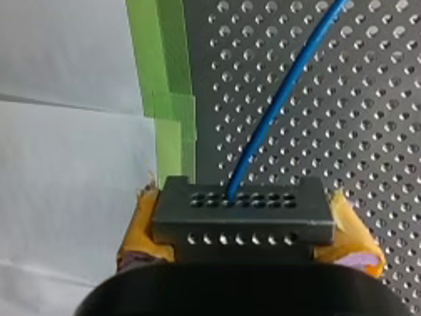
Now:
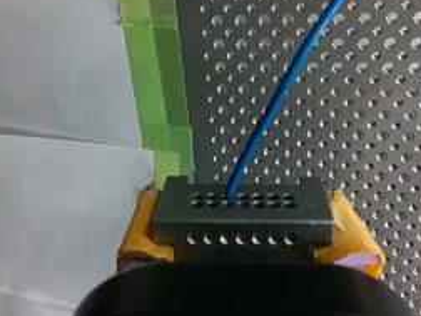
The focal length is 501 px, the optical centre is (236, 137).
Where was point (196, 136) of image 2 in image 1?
[199, 104]
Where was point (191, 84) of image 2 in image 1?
[194, 49]
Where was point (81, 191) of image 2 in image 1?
[80, 161]
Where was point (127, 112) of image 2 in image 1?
[128, 79]
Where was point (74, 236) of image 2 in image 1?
[74, 207]
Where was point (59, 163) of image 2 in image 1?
[58, 131]
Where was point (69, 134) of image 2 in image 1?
[68, 102]
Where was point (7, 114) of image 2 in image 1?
[5, 80]
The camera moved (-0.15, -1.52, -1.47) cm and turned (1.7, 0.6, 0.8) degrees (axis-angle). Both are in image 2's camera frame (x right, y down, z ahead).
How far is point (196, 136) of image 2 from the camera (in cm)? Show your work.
Match in image 1: (199, 104)
Lens distortion: small
Corrected for the turn = (199, 104) rotated by (-1.7, -0.6, -0.8) degrees = (193, 119)
Shift in y = 119 − 136 = -17 px
Pixels from centre = 119 − 137 = -18 px
Depth = (focal length × move down − pixels from centre × move ahead) / shift = (501 × (-1.52) − (-18) × (-1.47)) / (-17) = (-761.52 − 26.46) / (-17) = -787.98 / (-17) = 46.4 cm
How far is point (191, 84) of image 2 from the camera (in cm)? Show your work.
Match in image 1: (194, 49)
Lens distortion: small
Corrected for the turn = (194, 49) rotated by (-1.7, -0.6, -0.8) degrees = (188, 65)
Shift in y = 65 − 84 = -19 px
Pixels from centre = 65 − 137 = -72 px
Depth = (focal length × move down − pixels from centre × move ahead) / shift = (501 × (-1.52) − (-72) × (-1.47)) / (-19) = (-761.52 − 105.84) / (-19) = -867.36 / (-19) = 45.7 cm
